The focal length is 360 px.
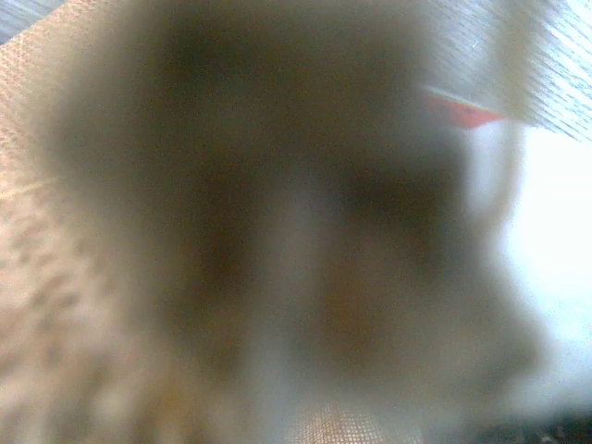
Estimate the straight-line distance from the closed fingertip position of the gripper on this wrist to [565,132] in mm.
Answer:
133

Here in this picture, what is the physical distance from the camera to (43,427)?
6.9 cm

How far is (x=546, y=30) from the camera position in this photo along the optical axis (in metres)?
0.133

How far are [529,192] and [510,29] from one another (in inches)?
2.97

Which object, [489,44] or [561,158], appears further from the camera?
[561,158]

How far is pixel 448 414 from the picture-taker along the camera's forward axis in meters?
0.092

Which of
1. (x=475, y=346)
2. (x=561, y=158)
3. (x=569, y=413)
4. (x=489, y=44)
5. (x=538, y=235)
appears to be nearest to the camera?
(x=569, y=413)

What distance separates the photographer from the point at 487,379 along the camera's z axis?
0.071m

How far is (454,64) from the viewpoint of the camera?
0.139m

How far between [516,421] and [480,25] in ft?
0.431

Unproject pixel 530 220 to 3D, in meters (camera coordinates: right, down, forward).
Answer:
(0.119, -0.003, 0.179)

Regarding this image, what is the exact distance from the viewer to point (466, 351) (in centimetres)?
8.0

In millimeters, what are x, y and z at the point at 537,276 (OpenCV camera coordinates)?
(135, 27, 197)

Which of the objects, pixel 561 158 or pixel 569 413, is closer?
pixel 569 413

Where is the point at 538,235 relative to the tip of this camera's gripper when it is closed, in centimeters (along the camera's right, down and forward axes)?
(12.9, -1.3, 3.4)

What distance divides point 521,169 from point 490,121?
3.0 cm

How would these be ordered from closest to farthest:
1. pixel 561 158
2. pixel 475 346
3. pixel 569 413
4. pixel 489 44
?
pixel 569 413, pixel 475 346, pixel 489 44, pixel 561 158

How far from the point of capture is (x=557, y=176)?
0.544 feet

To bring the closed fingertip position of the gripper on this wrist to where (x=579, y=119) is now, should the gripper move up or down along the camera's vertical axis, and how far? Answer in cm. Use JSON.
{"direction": "up", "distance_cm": 6.2}

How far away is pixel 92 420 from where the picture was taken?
82mm

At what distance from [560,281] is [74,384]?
23.2cm

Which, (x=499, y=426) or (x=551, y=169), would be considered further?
(x=551, y=169)

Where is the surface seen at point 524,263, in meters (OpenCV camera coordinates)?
(0.125, 0.020, 0.192)

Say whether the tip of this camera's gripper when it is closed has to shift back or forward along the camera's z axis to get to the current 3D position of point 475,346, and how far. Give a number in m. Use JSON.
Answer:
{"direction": "back", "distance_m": 0.073}

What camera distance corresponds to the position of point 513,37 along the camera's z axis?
13.4cm

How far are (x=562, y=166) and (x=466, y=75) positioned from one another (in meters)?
0.067

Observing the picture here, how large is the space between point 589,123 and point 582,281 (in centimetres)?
9.6
